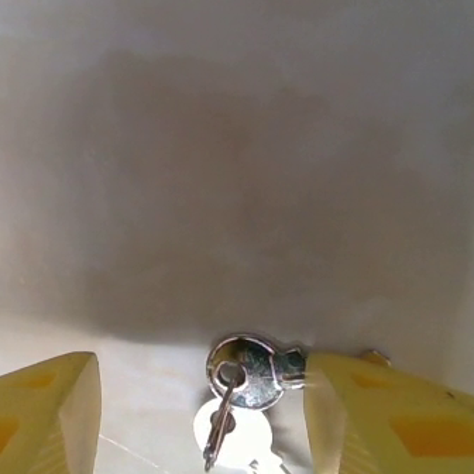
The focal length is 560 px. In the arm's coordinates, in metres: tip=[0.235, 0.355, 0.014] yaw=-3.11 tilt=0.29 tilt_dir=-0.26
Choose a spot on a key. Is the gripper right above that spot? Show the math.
Key: at (246, 452)
Going straight down, the gripper lands at: (212, 357)
Gap right in the image: about 0.007 m
Gap up in the image: about -0.021 m
Image right, in the arm's axes = (cos(yaw), sin(yaw)) = (cos(-3.11), sin(-3.11)) = (-1.000, -0.032)
Image up, in the arm's axes = (-sin(yaw), cos(yaw)) = (0.032, -1.000)
Move = gap right * image right + gap up * image up = 0.007 * (-1.000, -0.032) + (-0.021) * (0.032, -1.000) = (-0.008, 0.021) m
Goal = tip + move = (0.235, 0.355) + (-0.008, 0.021) = (0.227, 0.376) m
Length of the move = sqrt((-0.008)^2 + 0.021^2) = 0.022 m
Lined up (within 0.02 m)? 0.022 >= 0.02, so no
